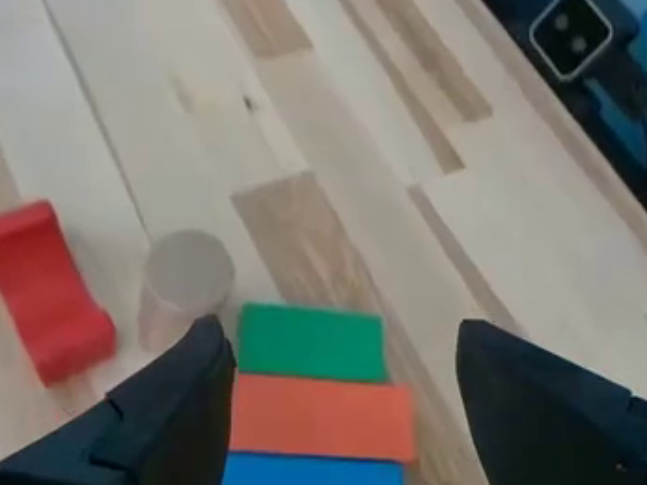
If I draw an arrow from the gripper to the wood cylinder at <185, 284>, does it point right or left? left
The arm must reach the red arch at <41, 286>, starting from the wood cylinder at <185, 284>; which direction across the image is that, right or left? left
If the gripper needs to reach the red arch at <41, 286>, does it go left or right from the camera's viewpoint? left
